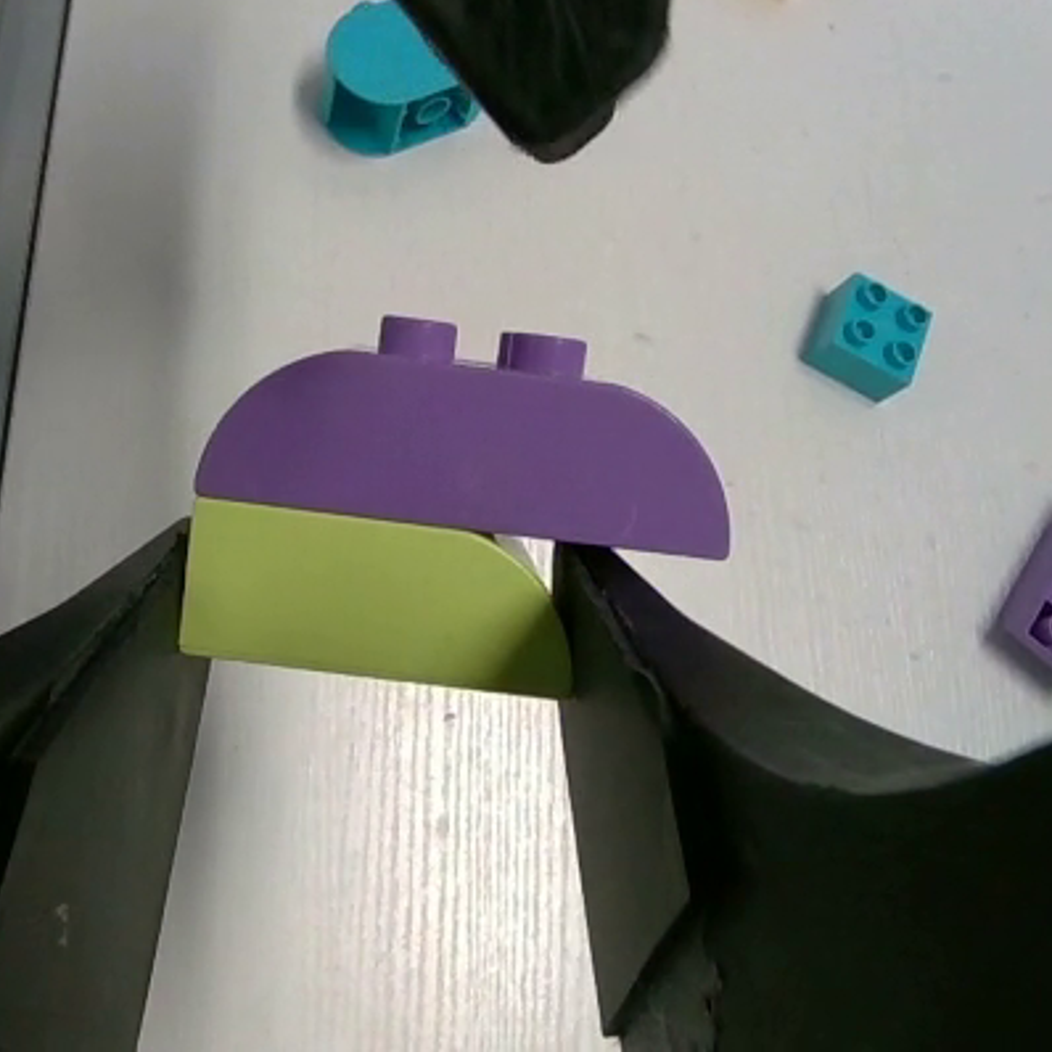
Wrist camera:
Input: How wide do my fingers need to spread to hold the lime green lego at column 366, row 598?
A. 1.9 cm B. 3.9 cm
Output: A. 1.9 cm
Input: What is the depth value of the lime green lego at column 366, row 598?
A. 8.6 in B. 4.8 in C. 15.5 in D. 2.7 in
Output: B. 4.8 in
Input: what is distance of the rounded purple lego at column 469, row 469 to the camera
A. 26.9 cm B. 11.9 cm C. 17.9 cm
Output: B. 11.9 cm
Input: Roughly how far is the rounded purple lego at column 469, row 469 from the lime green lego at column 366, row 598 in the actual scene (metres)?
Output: 0.019 m
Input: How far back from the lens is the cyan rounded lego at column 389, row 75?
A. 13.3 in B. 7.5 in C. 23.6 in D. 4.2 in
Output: A. 13.3 in
